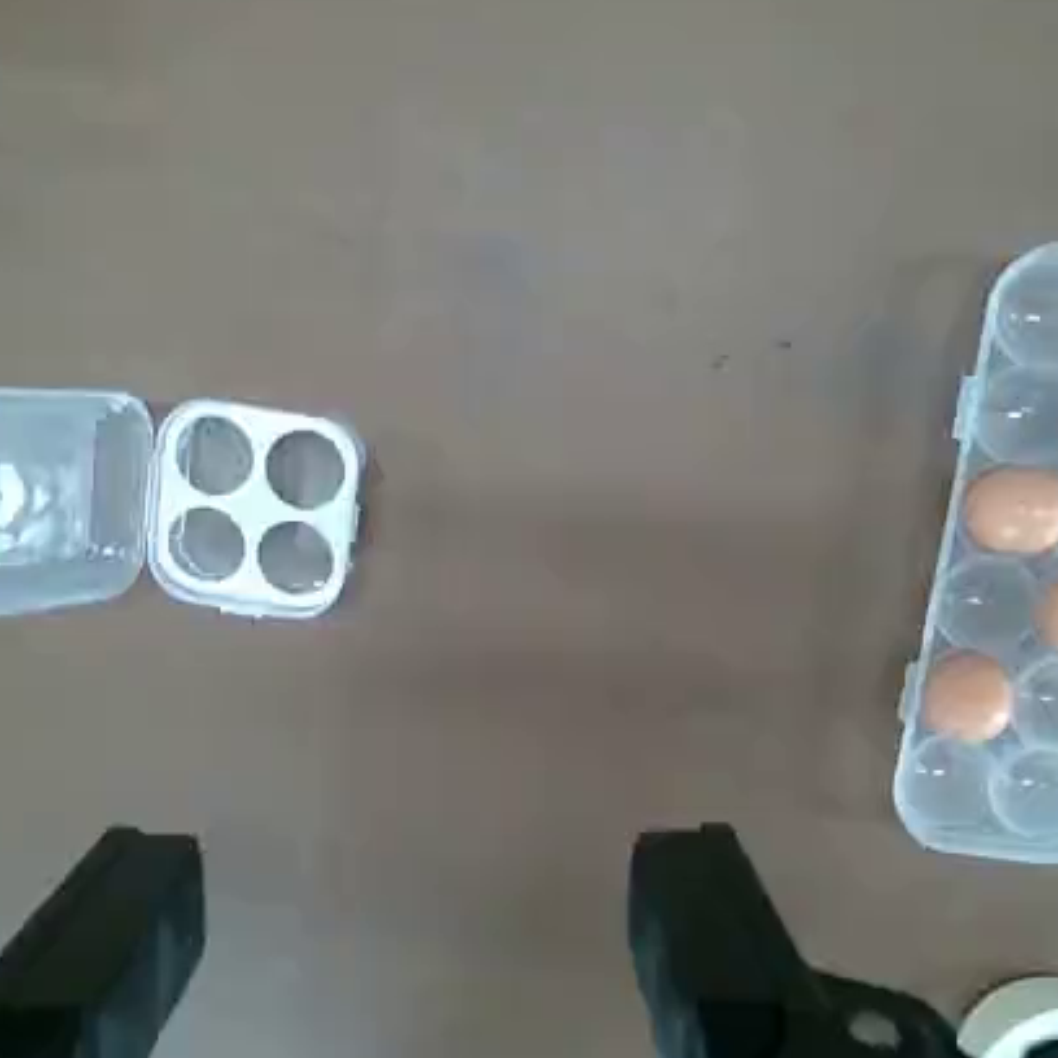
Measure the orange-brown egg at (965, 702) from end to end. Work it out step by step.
True size: about 4.3 cm
Endpoints: (965, 652), (965, 740)
Size in pixels = 740 - 652 = 88 px
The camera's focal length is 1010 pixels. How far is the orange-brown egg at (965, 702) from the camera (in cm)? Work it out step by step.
Depth = focal length * true size / size in pixels = 1010 * 4.3 / 88 = 49.4 cm
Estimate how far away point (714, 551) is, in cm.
52.7
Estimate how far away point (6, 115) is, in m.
0.509
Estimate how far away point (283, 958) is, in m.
0.585
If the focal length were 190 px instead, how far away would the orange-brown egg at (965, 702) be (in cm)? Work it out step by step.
Depth = focal length * true size / size in pixels = 190 * 4.3 / 88 = 9.3 cm
